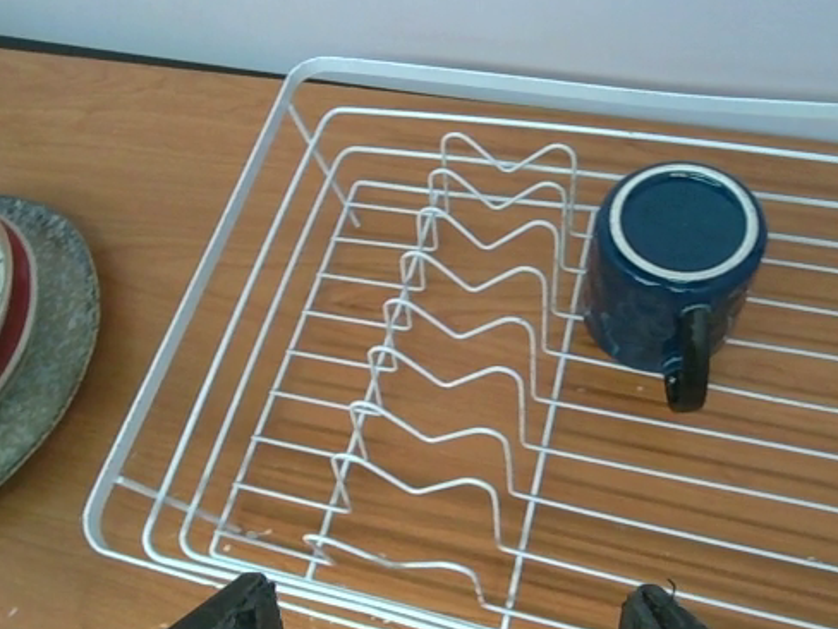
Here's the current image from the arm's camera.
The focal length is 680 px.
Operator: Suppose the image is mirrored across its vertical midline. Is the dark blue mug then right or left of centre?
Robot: left
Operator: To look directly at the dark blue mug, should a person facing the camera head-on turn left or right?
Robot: left
